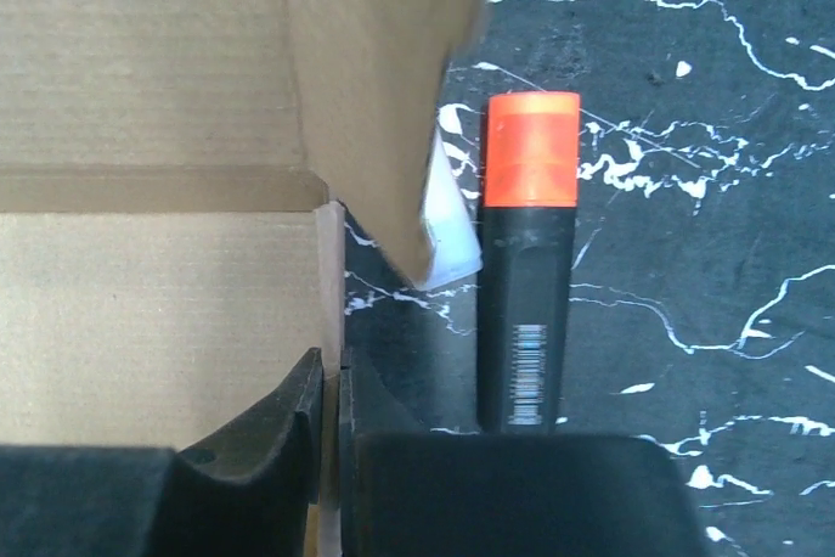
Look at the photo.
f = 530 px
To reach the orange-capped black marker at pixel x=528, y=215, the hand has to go right.
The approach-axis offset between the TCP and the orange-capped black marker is 33 mm.
